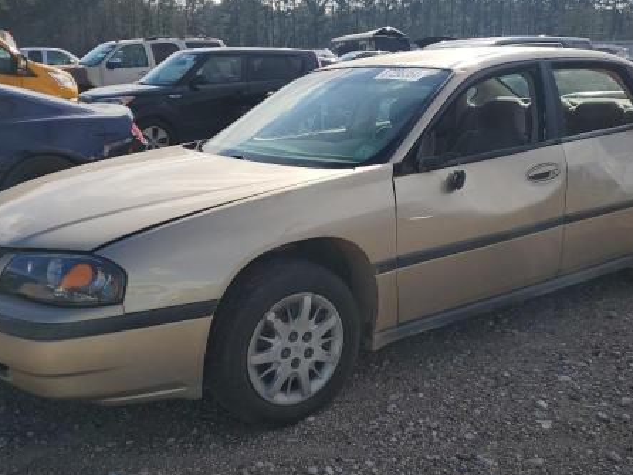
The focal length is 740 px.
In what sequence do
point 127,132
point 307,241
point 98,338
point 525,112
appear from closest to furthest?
point 98,338
point 307,241
point 525,112
point 127,132

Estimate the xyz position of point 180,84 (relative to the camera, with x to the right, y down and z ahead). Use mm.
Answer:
(-1931, -2191, 10753)

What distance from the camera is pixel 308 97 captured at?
13.9ft

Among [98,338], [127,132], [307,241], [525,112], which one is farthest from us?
[127,132]

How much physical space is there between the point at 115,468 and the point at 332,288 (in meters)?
1.13

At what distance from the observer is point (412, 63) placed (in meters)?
4.07

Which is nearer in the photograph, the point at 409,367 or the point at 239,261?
the point at 239,261

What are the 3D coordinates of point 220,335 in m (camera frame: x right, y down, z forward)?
(-0.38, 0.39, 2.97)

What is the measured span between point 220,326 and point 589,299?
8.87 feet

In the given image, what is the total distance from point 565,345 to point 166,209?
2291mm

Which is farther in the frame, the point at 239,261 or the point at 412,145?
the point at 412,145

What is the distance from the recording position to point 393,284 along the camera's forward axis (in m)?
3.40

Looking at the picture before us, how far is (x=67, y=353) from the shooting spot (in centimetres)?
273

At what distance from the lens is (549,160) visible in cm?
392

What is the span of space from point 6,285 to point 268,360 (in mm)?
1062

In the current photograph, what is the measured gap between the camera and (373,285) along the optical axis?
11.0 ft

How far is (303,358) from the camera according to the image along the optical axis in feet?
10.4

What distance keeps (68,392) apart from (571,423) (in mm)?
2079

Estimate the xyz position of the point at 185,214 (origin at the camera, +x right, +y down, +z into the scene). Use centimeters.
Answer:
(-52, -9, 296)

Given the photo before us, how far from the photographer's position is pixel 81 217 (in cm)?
308

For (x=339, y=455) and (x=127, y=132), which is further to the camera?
(x=127, y=132)

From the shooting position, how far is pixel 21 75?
10843 millimetres

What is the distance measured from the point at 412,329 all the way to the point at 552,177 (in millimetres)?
1164
